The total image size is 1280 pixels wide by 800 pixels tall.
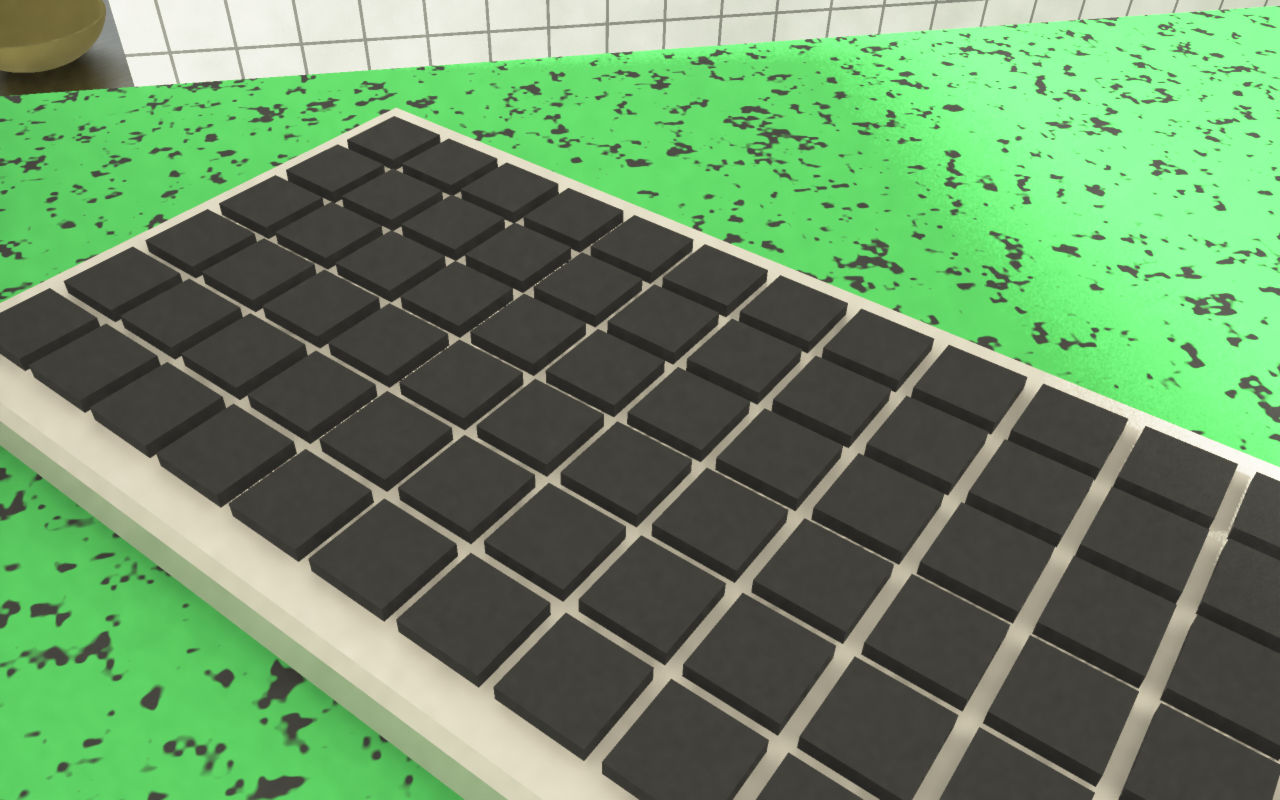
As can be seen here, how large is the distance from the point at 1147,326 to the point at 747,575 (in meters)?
0.13

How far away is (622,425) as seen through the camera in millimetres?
190

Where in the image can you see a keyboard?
(647,500)

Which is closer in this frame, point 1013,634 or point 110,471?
point 1013,634

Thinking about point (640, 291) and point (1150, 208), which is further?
point (1150, 208)

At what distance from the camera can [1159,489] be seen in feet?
0.59

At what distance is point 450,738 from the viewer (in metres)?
0.15

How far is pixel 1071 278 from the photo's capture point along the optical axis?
25.7 cm

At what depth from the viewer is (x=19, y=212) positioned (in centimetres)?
26.7

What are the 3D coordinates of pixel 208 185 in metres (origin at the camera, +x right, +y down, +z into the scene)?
(-0.112, -0.056, 0.279)

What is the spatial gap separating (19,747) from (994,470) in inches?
6.28

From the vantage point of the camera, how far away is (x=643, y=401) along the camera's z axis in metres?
0.20

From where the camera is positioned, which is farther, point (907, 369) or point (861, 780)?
point (907, 369)

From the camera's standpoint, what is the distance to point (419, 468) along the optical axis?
0.18 m

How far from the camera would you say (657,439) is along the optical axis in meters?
0.19

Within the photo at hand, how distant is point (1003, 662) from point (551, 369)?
0.09 metres

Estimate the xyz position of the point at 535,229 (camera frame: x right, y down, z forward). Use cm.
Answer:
(-2.3, -3.8, 24.0)
